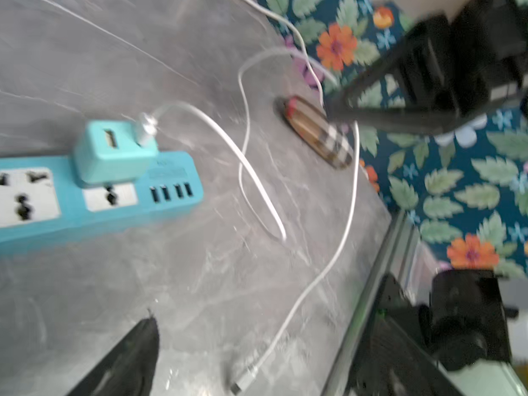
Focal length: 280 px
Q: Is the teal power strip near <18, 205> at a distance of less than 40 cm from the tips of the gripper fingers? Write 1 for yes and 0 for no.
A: 1
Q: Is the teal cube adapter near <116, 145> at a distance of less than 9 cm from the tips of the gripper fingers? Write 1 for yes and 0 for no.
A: 0
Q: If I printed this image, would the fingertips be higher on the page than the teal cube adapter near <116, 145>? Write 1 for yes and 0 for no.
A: 0
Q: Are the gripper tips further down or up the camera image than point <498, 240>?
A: down
